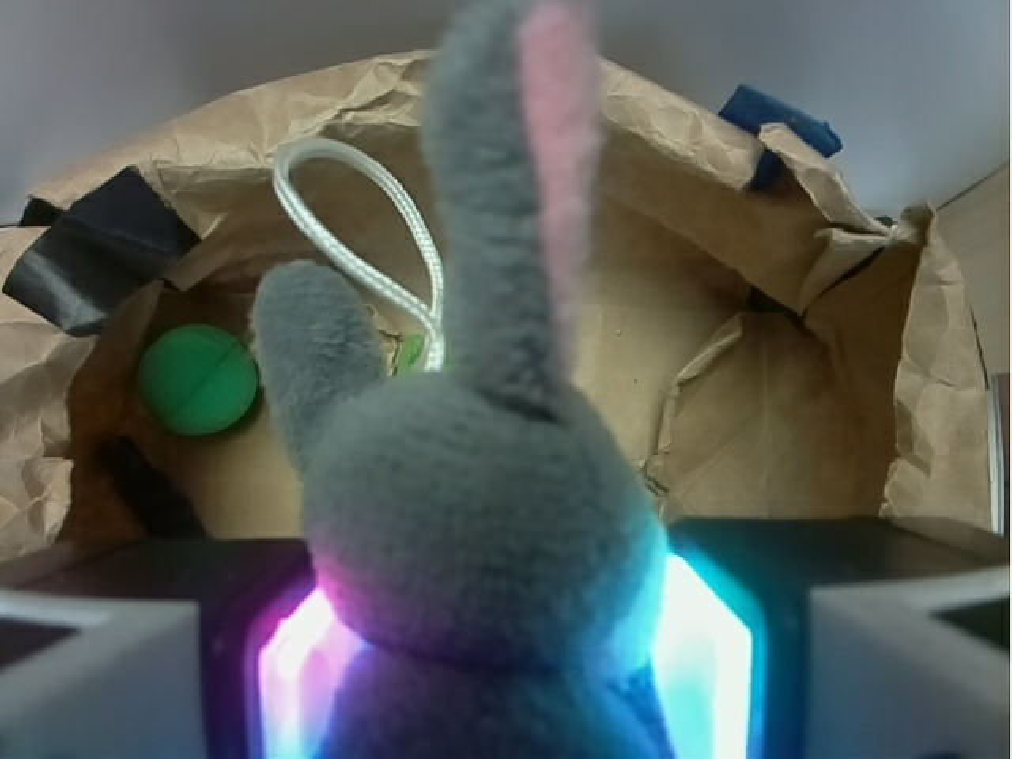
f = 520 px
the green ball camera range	0.18 metres
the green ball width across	0.04 metres
